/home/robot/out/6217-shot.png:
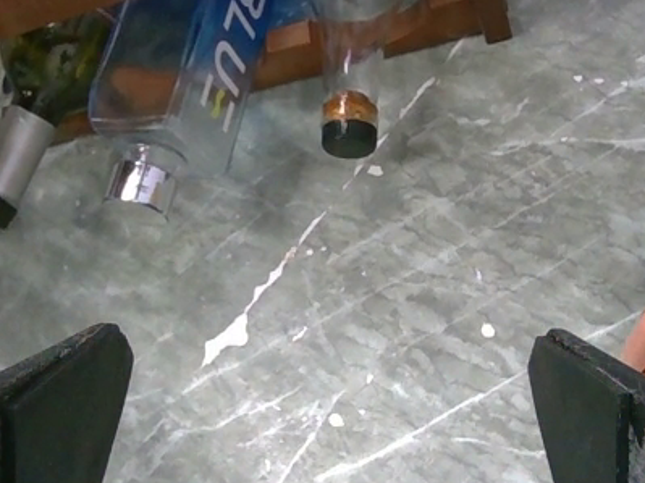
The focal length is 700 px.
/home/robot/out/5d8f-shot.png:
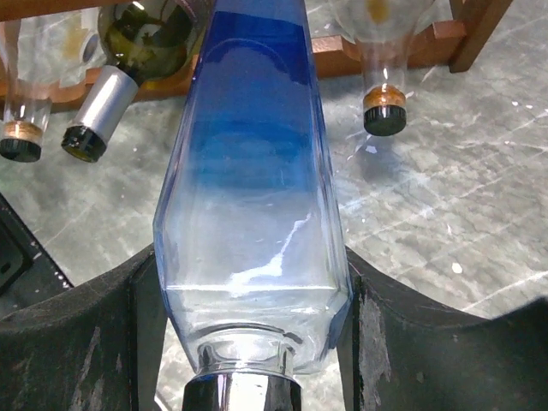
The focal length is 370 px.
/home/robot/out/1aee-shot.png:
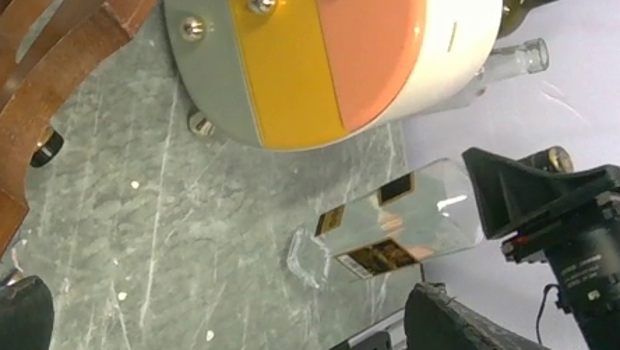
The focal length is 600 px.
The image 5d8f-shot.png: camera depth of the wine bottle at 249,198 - 121 millimetres
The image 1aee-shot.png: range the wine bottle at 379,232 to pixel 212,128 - 180 millimetres
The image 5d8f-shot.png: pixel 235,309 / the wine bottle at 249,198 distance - 36 millimetres
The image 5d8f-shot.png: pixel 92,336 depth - 77 millimetres
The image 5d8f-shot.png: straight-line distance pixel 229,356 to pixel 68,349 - 45 millimetres
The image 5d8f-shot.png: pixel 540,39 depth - 315 millimetres
